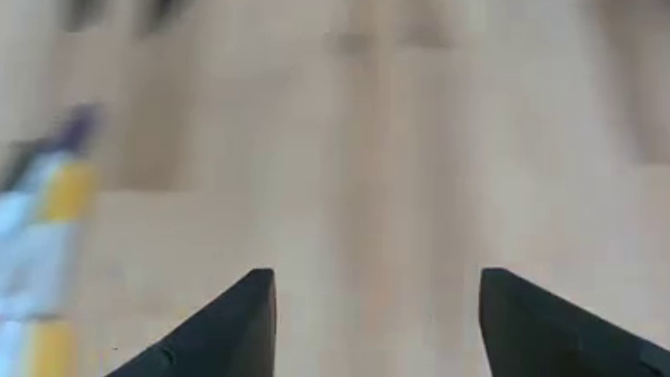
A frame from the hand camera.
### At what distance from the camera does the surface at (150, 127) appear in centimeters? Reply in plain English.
Somewhere near 35.4 centimetres.

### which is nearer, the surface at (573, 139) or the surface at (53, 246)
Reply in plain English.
The surface at (53, 246), it seems.

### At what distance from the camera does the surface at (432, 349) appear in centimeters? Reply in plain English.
Its depth is about 29.9 centimetres.

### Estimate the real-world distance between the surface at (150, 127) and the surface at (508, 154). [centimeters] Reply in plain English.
About 21.7 centimetres.

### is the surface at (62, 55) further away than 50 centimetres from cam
no

